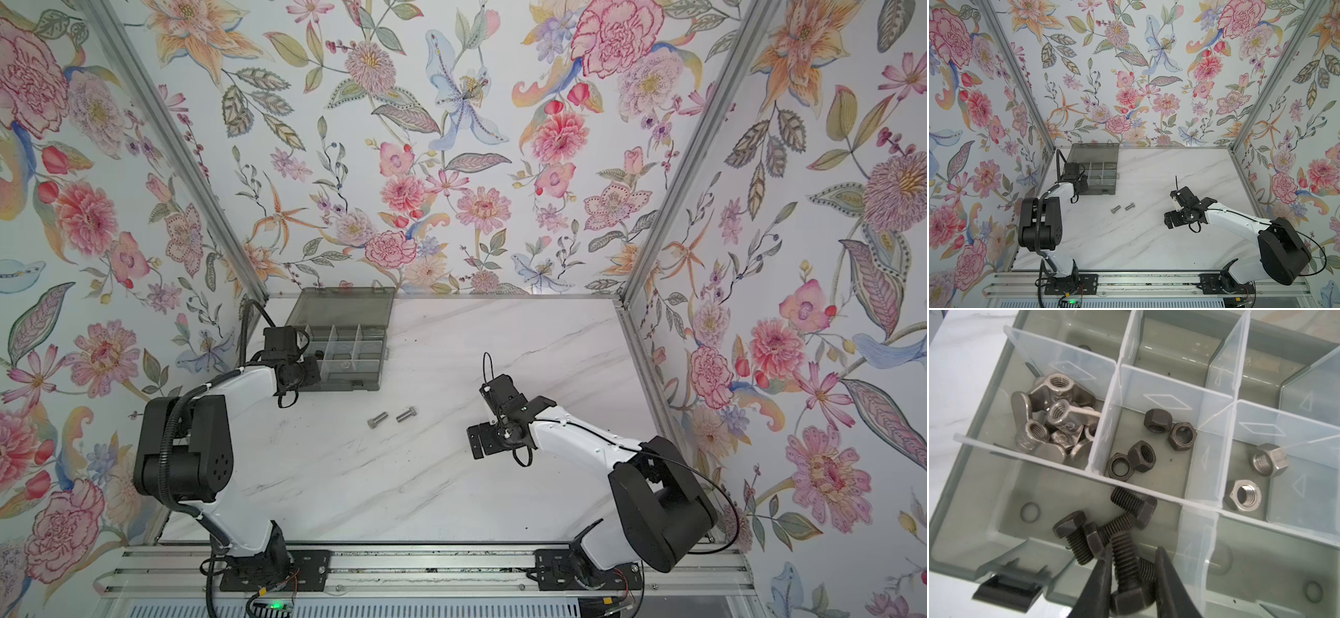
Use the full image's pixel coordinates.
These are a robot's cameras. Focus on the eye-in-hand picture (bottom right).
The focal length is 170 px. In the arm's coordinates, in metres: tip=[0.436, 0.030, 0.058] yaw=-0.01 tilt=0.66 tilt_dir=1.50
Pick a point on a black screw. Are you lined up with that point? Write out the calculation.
Black screw: at (1124, 563)
Going straight down, the gripper lands at: (1132, 559)
Gap right in the picture ≈ -0.005 m
Gap up in the picture ≈ 0.003 m
Picture right, in the arm's axes = (cos(yaw), sin(yaw)) = (cos(-0.01), sin(-0.01)) = (1.000, -0.010)
Picture up, in the arm's axes = (-sin(yaw), cos(yaw)) = (0.010, 1.000)
Move = gap right · picture right + gap up · picture up = -0.005 · (1.000, -0.010) + 0.003 · (0.010, 1.000) = (-0.005, 0.003) m
New position = tip + move = (0.436, 0.030) + (-0.005, 0.003) = (0.431, 0.033) m
Length of the move = √((-0.005)² + 0.003²) = 0.006 m
Lined up (within 0.02 m)? 0.006 < 0.02, so yes
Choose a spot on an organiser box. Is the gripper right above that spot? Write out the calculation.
Organiser box: at (943, 550)
Going straight down, the gripper lands at: (1132, 559)
Gap right in the picture ≈ -0.106 m
Gap up in the picture ≈ 0.005 m
Picture right, in the arm's axes = (cos(yaw), sin(yaw)) = (cos(-0.01), sin(-0.01)) = (1.000, -0.010)
Picture up, in the arm's axes = (-sin(yaw), cos(yaw)) = (0.010, 1.000)
Move = gap right · picture right + gap up · picture up = -0.106 · (1.000, -0.010) + 0.005 · (0.010, 1.000) = (-0.106, 0.006) m
New position = tip + move = (0.436, 0.030) + (-0.106, 0.006) = (0.330, 0.036) m
Length of the move = √((-0.106)² + 0.006²) = 0.106 m
Lined up (within 0.02 m)? 0.106 ≥ 0.02, so no
